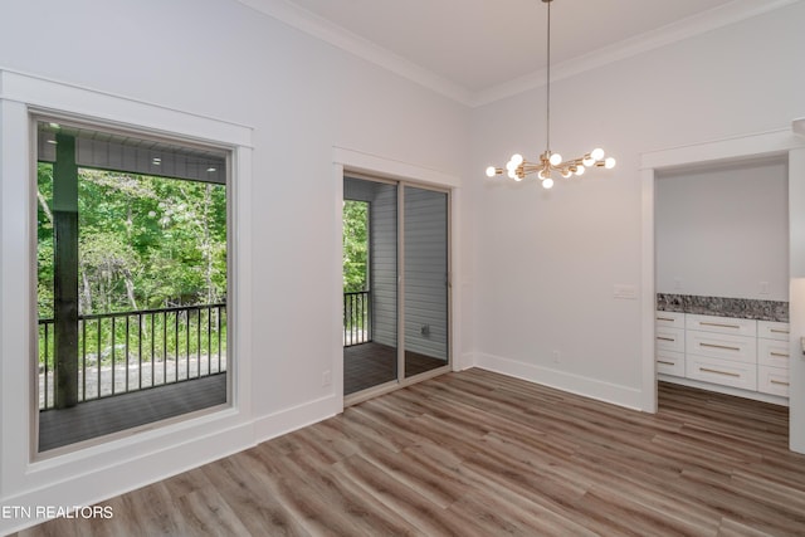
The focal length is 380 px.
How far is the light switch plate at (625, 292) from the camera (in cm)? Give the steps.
Edges: (613, 291), (638, 291)
True span: about 25.1 cm
Apparent span = 638 - 613 = 25 px
Depth = focal length * true span / apparent span = 380 * 25.1 / 25 = 381.5 cm
